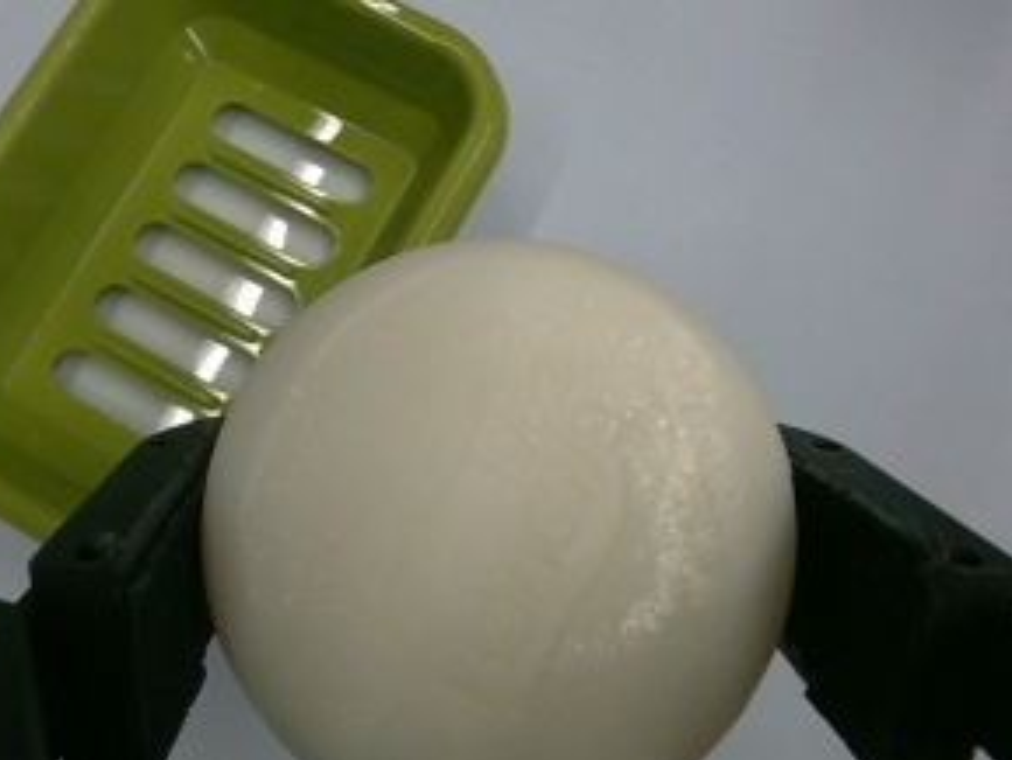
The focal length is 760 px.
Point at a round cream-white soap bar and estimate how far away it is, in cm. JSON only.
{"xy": [502, 492], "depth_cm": 7.5}
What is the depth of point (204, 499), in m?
0.081
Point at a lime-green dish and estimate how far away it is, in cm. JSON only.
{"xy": [239, 145], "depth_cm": 18.4}
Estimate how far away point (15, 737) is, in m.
0.054
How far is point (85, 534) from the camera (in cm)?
7.1
